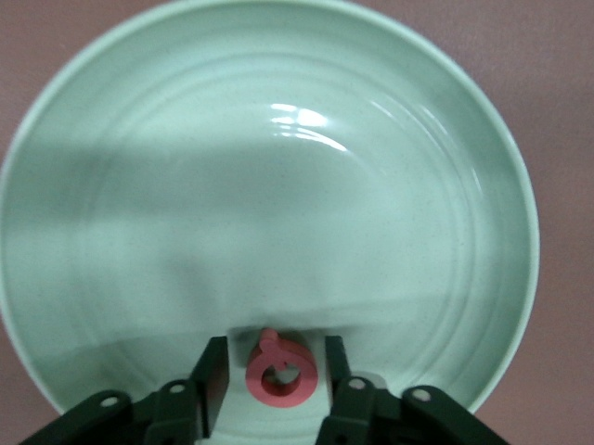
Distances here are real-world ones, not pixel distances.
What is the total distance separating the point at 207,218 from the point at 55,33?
0.088m

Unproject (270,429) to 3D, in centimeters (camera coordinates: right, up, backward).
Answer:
(-1.3, -9.6, -16.6)

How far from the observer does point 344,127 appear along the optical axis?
0.138m

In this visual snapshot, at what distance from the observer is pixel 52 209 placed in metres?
0.133

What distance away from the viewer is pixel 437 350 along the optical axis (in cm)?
15.6

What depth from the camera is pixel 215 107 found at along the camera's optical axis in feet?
0.444

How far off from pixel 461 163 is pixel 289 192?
0.067 meters

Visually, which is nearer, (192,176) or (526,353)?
(192,176)

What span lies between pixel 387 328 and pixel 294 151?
87 mm

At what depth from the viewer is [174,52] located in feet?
0.397

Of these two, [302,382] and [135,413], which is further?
[302,382]

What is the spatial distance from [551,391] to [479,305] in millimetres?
75

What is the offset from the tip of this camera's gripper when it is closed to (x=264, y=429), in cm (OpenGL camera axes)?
(-0.5, -3.6, -0.2)

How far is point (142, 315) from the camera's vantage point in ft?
0.507

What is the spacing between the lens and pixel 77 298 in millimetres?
146

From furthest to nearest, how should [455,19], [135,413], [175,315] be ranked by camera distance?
[175,315], [455,19], [135,413]

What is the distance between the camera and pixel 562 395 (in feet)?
0.575

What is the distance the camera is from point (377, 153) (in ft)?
0.460

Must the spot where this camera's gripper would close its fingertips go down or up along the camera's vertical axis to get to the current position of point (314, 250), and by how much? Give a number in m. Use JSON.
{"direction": "up", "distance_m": 0.049}

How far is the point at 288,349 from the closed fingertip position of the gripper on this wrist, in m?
0.012

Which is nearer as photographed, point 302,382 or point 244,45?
point 244,45

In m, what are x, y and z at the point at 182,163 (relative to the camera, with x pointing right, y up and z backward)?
(-0.046, 0.024, -0.141)

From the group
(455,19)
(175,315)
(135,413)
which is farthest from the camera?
(175,315)

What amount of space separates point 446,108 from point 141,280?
137mm

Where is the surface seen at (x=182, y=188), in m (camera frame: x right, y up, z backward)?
(-0.047, 0.014, -0.143)

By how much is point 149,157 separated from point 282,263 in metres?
0.068

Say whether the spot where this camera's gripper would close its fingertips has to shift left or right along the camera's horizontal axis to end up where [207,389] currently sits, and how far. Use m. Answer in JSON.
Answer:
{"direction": "left", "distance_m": 0.021}
